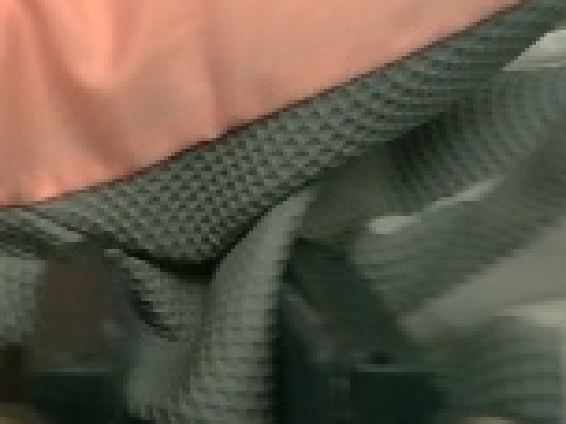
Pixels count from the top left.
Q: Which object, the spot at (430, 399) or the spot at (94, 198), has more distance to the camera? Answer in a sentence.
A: Of the spot at (430, 399) and the spot at (94, 198), the more distant from the viewpoint is the spot at (94, 198).
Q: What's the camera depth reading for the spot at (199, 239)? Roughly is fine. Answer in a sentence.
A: From the viewpoint of this photo, the spot at (199, 239) is 102 millimeters away.
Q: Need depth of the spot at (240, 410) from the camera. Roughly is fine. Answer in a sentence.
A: The camera is separated from the spot at (240, 410) by 88 millimeters.
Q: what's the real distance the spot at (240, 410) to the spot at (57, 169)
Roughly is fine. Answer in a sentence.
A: Measured point to point, the spot at (240, 410) and the spot at (57, 169) are 41 millimeters apart.
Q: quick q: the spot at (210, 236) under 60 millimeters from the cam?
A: no
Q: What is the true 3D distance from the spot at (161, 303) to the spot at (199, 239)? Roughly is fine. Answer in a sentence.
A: Taking depth into account, the spot at (161, 303) and the spot at (199, 239) are 9 millimeters apart.
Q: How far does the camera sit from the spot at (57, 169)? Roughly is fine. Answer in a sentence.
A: The depth of the spot at (57, 169) is 106 millimeters.
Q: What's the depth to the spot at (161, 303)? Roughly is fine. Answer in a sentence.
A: The z-distance from the camera to the spot at (161, 303) is 100 millimeters.
